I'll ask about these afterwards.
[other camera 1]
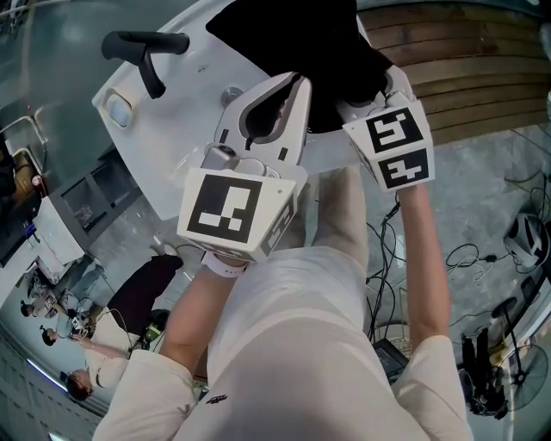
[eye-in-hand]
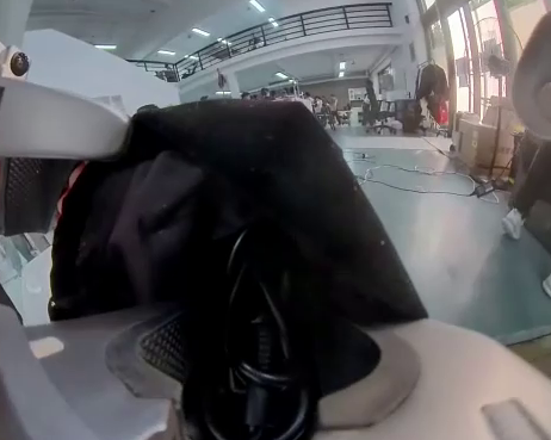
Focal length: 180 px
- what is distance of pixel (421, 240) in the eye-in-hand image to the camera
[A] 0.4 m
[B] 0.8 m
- B
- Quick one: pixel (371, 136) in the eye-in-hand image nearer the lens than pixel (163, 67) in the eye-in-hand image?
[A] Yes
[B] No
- A
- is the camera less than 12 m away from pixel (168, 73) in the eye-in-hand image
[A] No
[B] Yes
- B
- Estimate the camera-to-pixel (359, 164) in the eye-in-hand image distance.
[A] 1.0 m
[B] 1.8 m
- B
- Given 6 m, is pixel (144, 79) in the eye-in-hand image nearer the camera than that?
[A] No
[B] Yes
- B
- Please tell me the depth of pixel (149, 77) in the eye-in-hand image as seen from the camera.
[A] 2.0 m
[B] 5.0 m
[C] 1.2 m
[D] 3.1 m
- D
